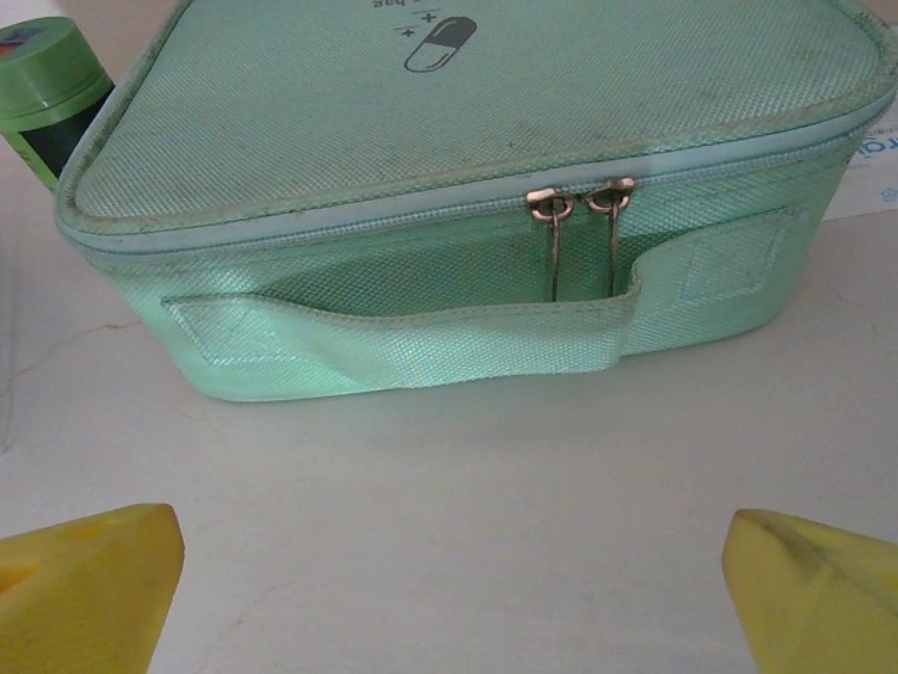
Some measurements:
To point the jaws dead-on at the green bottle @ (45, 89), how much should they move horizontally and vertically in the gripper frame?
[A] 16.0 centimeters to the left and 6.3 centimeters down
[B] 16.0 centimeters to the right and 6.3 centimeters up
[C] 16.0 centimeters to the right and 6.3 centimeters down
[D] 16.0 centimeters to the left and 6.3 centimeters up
[D] 16.0 centimeters to the left and 6.3 centimeters up
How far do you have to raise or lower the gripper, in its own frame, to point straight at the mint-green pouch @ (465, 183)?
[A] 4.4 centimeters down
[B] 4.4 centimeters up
[B] 4.4 centimeters up
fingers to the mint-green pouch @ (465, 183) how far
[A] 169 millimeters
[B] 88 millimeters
[B] 88 millimeters
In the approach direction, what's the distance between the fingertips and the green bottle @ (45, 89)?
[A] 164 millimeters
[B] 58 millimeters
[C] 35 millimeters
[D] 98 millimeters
[A] 164 millimeters
